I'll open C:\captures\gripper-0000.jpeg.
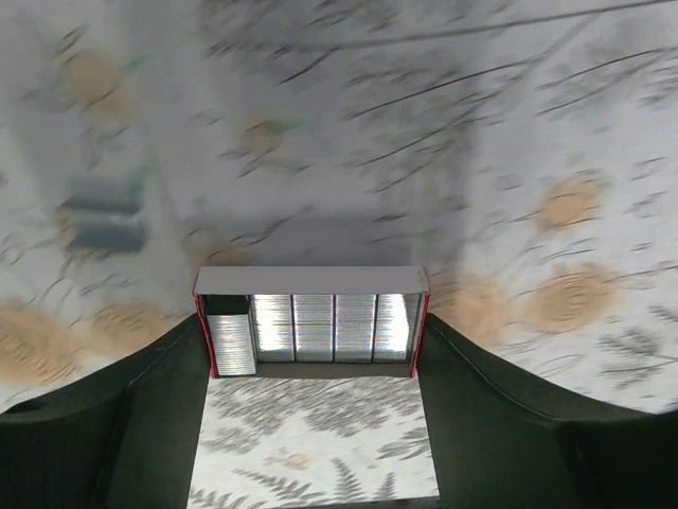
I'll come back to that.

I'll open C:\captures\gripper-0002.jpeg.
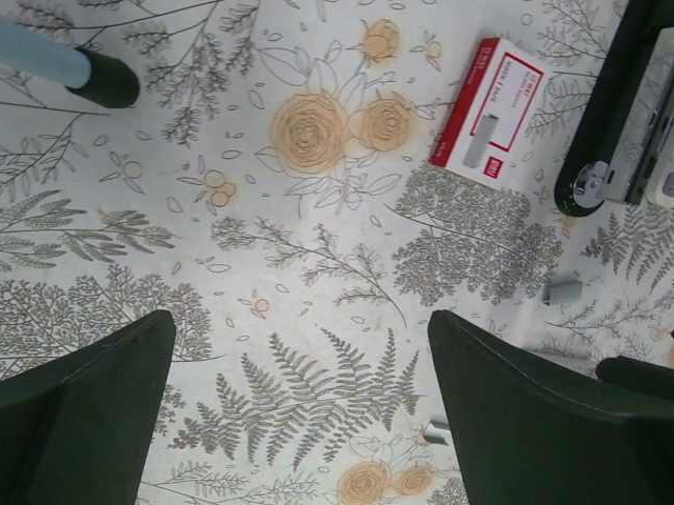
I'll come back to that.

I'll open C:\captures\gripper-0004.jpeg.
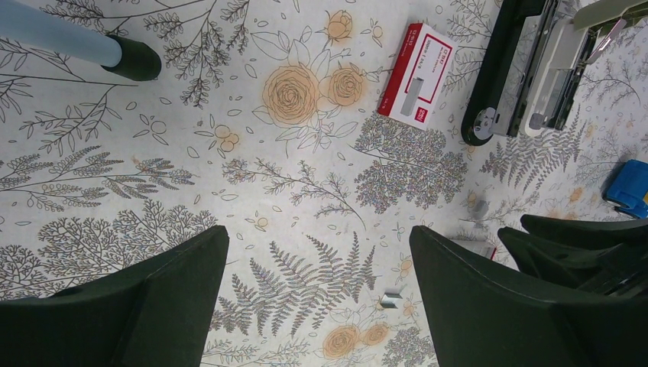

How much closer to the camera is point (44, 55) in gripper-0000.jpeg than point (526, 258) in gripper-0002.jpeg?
19.1 centimetres
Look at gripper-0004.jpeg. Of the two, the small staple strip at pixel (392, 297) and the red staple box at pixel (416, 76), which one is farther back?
The small staple strip
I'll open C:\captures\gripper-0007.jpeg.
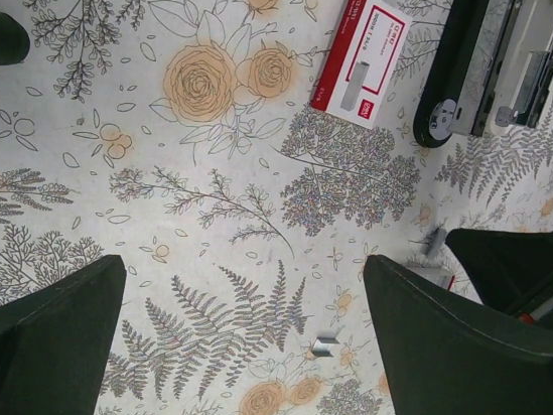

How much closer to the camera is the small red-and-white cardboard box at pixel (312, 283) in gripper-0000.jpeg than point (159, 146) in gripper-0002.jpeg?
6.8 centimetres
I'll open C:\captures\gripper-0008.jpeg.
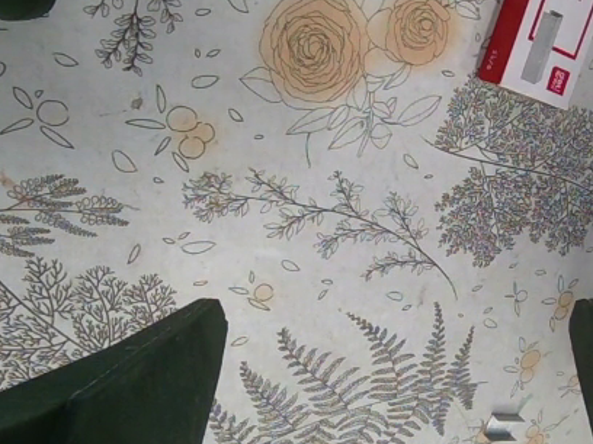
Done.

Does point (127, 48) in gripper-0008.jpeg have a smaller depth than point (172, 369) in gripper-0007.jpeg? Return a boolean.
True
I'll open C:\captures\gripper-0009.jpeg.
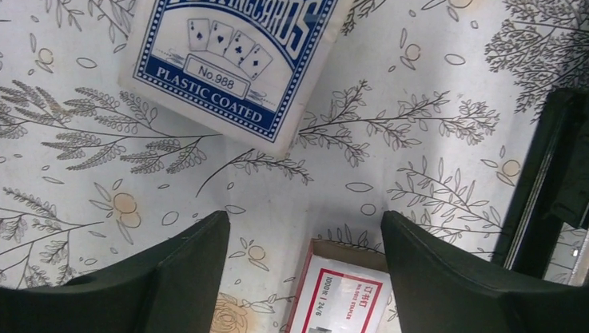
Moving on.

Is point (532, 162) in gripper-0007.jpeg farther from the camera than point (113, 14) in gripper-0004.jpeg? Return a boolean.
True
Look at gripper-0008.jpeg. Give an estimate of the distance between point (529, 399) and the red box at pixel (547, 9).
Roughly 20.5 centimetres
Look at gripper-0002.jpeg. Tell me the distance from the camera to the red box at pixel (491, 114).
Roughly 23.6 centimetres
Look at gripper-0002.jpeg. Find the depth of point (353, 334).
Roughly 26.9 centimetres
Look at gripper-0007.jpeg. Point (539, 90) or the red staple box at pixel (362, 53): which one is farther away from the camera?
Point (539, 90)
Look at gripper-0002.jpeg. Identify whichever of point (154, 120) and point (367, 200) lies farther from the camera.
Point (367, 200)
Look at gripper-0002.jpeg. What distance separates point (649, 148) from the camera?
Roughly 25.5 centimetres
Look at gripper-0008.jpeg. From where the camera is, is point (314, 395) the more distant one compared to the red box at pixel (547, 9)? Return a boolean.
True
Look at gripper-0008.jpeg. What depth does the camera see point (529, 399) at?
Roughly 32.2 centimetres
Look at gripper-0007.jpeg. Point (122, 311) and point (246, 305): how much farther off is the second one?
Roughly 4.6 centimetres
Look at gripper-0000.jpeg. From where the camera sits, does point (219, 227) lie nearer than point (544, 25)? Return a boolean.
False
